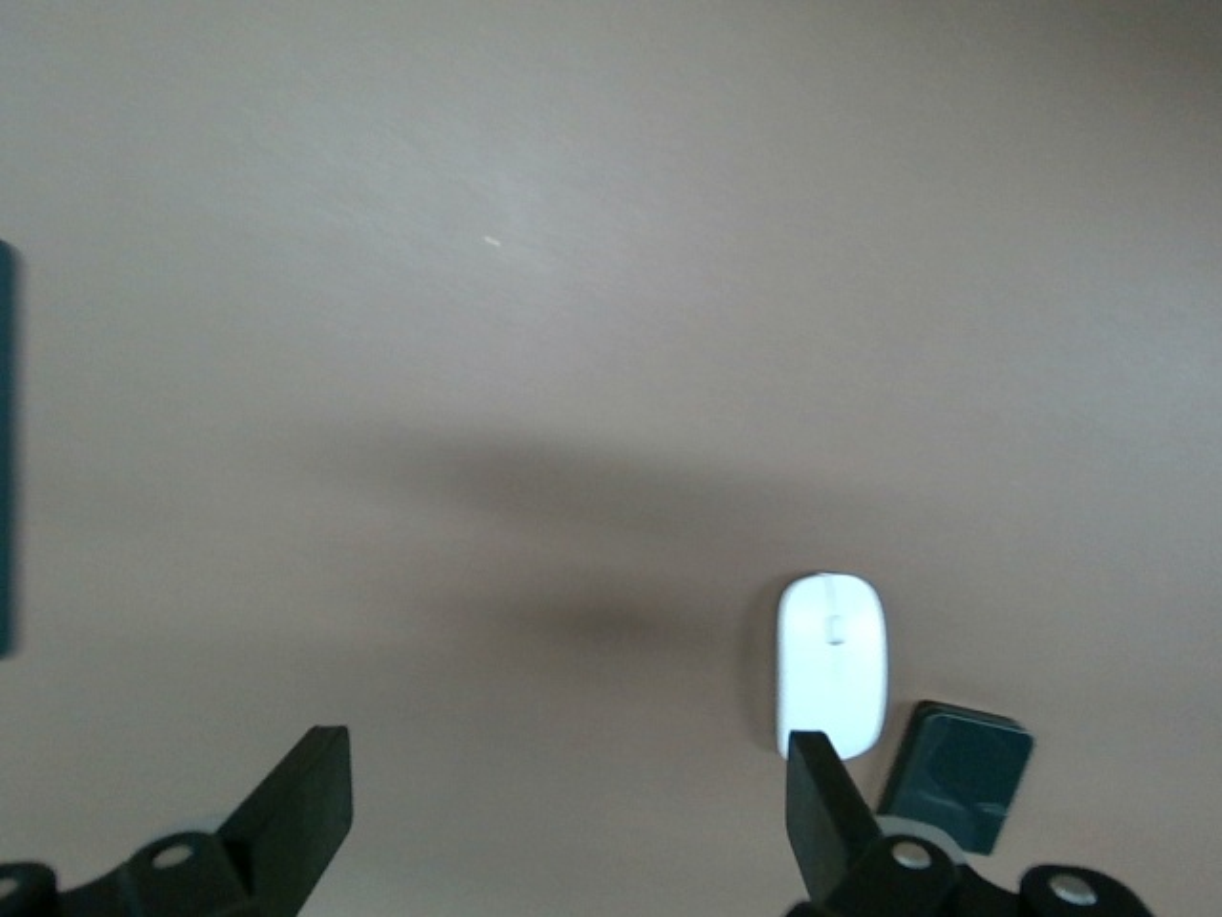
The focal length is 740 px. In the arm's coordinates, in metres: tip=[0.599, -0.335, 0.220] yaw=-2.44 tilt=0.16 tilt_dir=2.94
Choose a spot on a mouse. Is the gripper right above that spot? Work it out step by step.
Mouse: pixel (831, 661)
Where the gripper would land: (553, 493)
Gap right in the image ≈ 0.146 m
Gap up in the image ≈ -0.094 m
Image right, in the arm's axes = (cos(yaw), sin(yaw)) = (cos(-2.44), sin(-2.44)) = (-0.764, -0.645)
Image up, in the arm's axes = (-sin(yaw), cos(yaw)) = (0.645, -0.764)
Move = gap right × image right + gap up × image up = 0.146 × (-0.764, -0.645) + (-0.094) × (0.645, -0.764) = (-0.172, -0.022) m
New position = tip + move = (0.599, -0.335) + (-0.172, -0.022) = (0.427, -0.357) m
Length of the move = √((-0.172)² + (-0.022)²) = 0.173 m
Lined up (within 0.02 m)? 0.173 ≥ 0.02, so no
